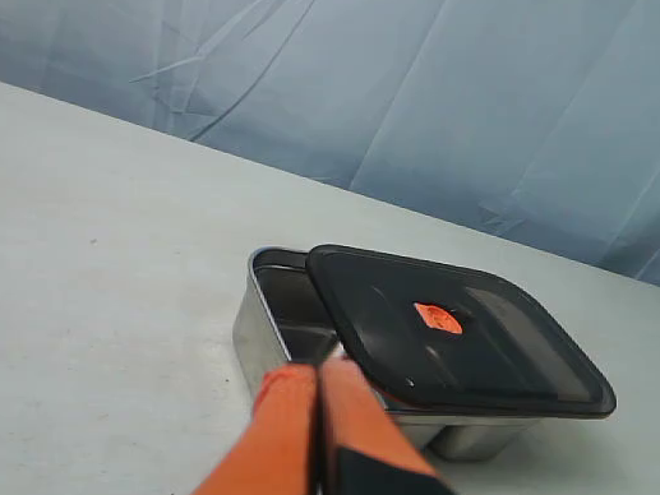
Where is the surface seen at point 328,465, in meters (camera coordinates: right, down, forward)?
(0.000, 0.033, 0.097)

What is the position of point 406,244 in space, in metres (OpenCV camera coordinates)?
(0.090, -0.004, 0.741)

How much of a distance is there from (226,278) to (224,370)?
0.11 meters

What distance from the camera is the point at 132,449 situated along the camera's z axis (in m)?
0.33

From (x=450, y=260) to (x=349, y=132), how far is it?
8.70 inches

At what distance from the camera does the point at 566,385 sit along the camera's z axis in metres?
0.44

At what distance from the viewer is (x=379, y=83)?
809 millimetres

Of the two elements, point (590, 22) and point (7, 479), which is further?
point (590, 22)

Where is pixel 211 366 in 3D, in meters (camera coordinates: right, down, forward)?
(-0.078, 0.079, 0.414)

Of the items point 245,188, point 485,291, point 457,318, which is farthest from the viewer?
point 245,188

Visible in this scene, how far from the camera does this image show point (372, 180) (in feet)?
2.92

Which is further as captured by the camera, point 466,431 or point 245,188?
point 245,188

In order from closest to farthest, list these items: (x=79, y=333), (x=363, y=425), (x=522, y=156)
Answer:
(x=363, y=425) → (x=79, y=333) → (x=522, y=156)

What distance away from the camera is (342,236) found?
0.68 meters

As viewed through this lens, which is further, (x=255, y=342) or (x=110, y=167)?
(x=110, y=167)

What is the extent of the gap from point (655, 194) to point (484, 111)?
0.37m

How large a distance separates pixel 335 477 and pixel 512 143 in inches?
34.88

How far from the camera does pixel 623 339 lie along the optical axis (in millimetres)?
806

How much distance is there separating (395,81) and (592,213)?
0.44m

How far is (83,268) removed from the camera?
0.43 m

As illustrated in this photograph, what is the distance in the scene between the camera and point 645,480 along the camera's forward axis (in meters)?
0.55

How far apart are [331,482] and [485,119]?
840mm

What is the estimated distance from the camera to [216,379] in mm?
406
